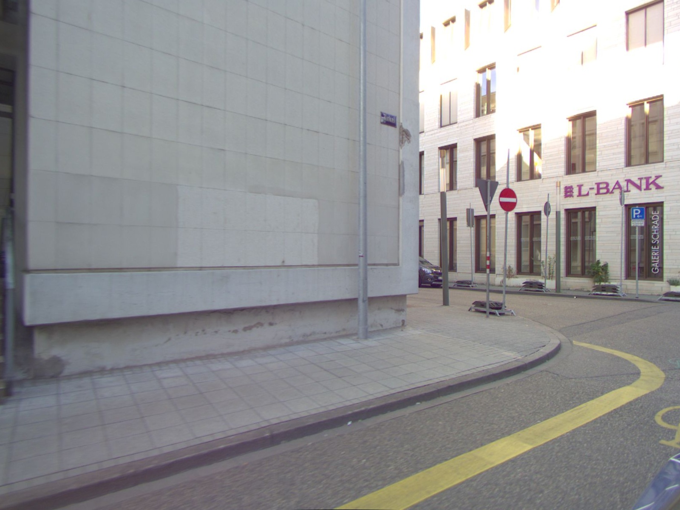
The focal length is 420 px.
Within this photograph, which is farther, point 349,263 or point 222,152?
point 349,263

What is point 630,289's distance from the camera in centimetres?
1710

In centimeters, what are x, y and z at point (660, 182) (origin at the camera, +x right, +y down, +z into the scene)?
(1247, -273, 1622)

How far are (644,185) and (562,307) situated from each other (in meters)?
8.73

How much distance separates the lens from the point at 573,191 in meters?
18.8

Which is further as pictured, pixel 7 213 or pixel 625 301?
pixel 625 301

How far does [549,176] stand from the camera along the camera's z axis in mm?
19657

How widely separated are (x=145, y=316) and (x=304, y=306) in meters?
2.28

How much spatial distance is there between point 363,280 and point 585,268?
64.3ft

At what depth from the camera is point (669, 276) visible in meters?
16.1

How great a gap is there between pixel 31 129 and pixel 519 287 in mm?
18346

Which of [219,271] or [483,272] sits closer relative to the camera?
[219,271]

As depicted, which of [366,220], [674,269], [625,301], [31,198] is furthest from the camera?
[674,269]

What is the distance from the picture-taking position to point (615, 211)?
17.5 m

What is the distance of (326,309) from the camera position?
6.78 metres

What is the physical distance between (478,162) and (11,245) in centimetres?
2206

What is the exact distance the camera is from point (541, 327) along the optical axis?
8673mm

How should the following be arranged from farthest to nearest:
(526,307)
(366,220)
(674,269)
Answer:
1. (674,269)
2. (526,307)
3. (366,220)

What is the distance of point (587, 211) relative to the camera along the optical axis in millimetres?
21783

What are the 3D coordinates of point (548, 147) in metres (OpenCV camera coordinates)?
(9.81, -4.85, 19.62)

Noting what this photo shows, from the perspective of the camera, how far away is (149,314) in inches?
198

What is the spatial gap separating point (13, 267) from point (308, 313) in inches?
146

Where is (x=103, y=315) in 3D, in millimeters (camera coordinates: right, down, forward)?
(-2588, 640, 4653)
